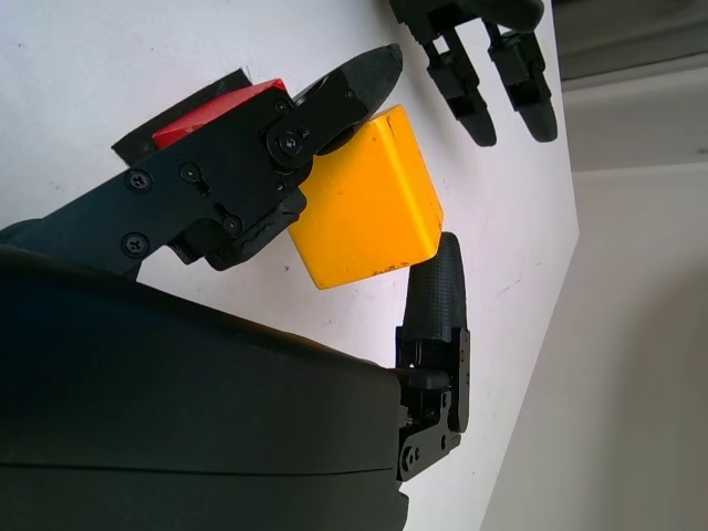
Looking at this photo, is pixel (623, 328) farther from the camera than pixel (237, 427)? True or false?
True
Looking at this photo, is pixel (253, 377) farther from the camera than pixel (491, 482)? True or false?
False
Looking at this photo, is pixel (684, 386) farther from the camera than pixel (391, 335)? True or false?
True
